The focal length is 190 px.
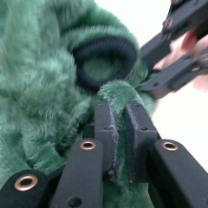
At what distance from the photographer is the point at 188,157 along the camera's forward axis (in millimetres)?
64

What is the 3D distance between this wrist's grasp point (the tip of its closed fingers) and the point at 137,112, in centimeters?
2.6

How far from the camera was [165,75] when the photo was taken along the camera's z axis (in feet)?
0.437

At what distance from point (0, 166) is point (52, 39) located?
69 mm

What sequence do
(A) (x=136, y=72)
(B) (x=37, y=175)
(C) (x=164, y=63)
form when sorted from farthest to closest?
1. (C) (x=164, y=63)
2. (A) (x=136, y=72)
3. (B) (x=37, y=175)

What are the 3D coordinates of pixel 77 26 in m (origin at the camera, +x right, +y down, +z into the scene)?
(-0.016, -0.046, 0.111)

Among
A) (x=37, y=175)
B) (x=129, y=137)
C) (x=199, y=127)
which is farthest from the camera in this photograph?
(x=199, y=127)

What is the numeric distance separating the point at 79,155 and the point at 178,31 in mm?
131

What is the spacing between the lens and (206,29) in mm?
168

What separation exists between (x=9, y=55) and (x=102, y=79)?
57 millimetres

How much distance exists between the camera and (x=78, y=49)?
113 millimetres

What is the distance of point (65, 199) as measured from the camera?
47 mm

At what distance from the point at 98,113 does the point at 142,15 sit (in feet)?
0.598

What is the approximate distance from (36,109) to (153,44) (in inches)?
3.89

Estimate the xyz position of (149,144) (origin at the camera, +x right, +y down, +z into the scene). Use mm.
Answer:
(18, 16, 77)

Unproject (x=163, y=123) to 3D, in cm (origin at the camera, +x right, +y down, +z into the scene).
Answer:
(5.1, 1.7, 16.2)

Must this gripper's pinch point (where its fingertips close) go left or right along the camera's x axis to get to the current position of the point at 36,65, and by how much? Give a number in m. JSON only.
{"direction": "left", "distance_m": 0.043}

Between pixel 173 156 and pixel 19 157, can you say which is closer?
pixel 173 156

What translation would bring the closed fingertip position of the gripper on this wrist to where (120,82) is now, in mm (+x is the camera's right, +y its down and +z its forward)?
(2, -20, 0)

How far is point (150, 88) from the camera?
136mm

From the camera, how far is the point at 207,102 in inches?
7.19

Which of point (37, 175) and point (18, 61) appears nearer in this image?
point (37, 175)

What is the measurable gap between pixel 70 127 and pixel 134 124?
0.048m

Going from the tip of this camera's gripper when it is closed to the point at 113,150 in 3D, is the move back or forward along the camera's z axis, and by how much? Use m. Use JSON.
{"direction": "back", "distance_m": 0.035}

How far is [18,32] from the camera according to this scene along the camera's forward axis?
8.9cm

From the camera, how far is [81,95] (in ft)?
0.396

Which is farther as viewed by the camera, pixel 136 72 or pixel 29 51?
pixel 136 72
